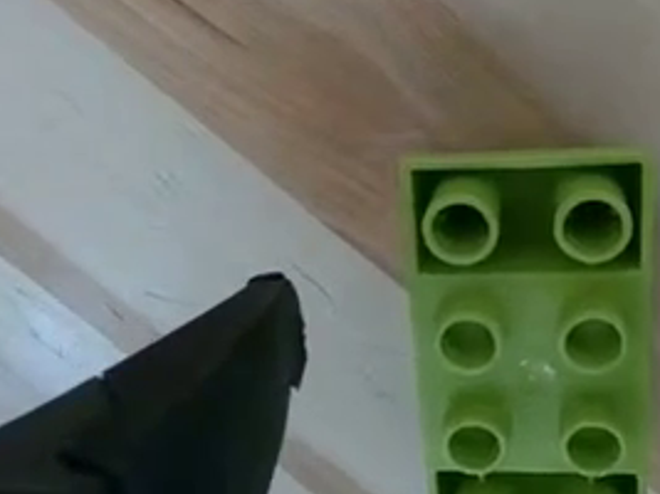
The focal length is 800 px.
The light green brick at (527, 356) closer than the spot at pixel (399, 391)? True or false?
True
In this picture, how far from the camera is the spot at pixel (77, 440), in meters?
0.068 m
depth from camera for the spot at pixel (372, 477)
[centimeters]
14.8 cm
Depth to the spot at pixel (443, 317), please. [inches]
4.1 in
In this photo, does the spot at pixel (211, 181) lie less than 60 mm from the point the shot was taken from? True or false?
False
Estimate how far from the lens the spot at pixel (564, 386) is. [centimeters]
10.8 cm
